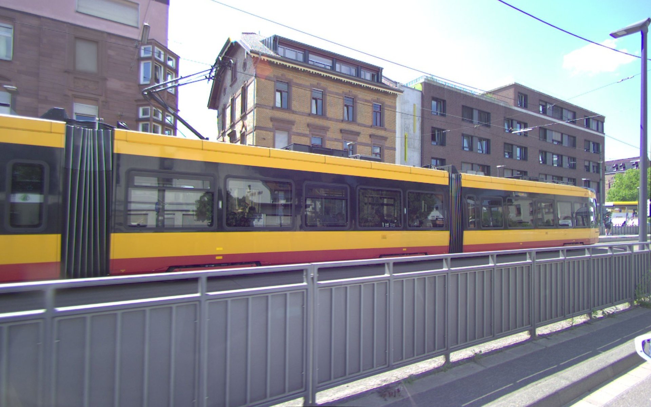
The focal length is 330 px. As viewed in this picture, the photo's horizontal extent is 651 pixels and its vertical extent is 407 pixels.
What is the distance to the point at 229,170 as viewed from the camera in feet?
26.7

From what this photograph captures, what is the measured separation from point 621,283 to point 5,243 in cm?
1038

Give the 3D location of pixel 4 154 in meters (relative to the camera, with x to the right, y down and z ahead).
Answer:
(-5.85, -0.89, 6.04)

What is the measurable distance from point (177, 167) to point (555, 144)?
5193cm

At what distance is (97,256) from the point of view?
6.83m

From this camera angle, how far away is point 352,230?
9.95 meters

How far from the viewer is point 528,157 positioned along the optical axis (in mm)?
42237

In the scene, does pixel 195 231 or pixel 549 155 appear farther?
pixel 549 155

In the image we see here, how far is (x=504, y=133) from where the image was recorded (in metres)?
39.5

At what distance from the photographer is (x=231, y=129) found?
28.2m

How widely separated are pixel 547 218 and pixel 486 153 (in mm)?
23698

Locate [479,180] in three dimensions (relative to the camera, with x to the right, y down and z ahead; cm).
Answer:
(602, -98, 1329)

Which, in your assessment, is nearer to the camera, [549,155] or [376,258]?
[376,258]

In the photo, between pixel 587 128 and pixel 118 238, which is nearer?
pixel 118 238

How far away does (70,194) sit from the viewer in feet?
22.0

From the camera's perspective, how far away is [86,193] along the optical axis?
6630 millimetres

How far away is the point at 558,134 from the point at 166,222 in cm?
5406

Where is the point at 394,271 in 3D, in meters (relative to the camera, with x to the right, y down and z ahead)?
(2.14, 2.03, 10.78)

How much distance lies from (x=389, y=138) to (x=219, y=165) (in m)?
24.3

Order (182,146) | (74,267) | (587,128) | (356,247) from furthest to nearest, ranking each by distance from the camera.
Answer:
(587,128), (356,247), (182,146), (74,267)

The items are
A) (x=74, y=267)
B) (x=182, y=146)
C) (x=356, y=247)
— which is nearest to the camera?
(x=74, y=267)

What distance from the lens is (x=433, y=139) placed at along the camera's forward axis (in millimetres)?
33773

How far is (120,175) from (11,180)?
1.72 metres
